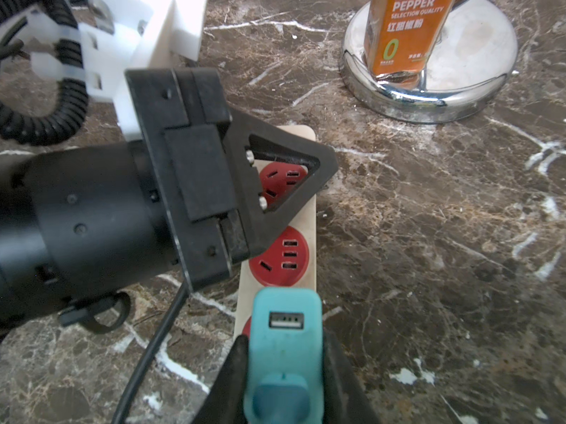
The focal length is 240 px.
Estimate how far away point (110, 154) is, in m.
0.088
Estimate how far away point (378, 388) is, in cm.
13.8
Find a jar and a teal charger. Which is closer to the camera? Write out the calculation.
Jar: pixel (405, 33), depth ≈ 16.0 cm
Teal charger: pixel (286, 321), depth ≈ 8.4 cm
Compare the depths: 8.4 < 16.0
Closer to the camera: teal charger
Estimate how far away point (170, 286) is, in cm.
17.5
